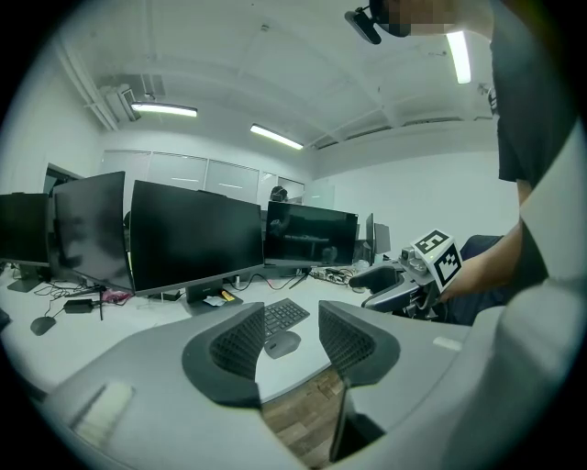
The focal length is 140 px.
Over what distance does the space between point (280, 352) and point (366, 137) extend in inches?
161.30

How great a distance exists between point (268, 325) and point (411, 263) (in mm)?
430

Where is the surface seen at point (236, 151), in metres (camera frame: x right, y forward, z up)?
(-1.306, 2.733, 1.896)

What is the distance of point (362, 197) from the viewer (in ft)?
9.272

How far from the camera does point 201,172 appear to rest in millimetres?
2406

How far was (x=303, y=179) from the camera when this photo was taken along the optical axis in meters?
3.829

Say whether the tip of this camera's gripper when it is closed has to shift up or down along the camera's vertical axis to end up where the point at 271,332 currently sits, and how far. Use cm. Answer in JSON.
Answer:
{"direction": "down", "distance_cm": 25.0}

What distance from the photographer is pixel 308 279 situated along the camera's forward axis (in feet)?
2.887

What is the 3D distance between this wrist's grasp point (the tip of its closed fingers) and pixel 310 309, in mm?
511

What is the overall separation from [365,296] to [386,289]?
0.588 meters

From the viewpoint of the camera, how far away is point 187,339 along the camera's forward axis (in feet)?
0.156

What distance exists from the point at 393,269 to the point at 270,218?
1.960 feet

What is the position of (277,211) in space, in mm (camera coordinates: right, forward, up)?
(-86, 723, 121)

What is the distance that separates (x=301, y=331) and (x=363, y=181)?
3.244 m

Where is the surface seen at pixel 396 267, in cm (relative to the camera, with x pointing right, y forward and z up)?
(19.9, 22.8, -6.4)

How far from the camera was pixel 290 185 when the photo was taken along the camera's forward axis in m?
3.665

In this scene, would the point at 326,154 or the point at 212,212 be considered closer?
the point at 212,212

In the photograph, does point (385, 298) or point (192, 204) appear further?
point (192, 204)

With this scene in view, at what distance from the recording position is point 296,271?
934 millimetres

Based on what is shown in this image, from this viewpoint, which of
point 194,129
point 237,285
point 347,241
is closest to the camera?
point 237,285

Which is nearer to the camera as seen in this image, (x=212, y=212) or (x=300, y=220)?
(x=212, y=212)

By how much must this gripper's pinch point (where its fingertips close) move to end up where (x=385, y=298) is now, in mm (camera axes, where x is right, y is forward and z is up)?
(128, 62, -42)

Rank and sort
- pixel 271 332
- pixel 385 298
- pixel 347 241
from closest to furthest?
pixel 385 298
pixel 271 332
pixel 347 241

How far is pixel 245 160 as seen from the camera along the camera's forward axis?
2.884m

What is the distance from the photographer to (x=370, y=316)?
0.217 feet

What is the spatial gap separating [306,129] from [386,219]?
2954 millimetres

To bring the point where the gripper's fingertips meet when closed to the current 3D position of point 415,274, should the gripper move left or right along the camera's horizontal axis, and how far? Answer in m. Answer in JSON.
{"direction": "right", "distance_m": 0.193}
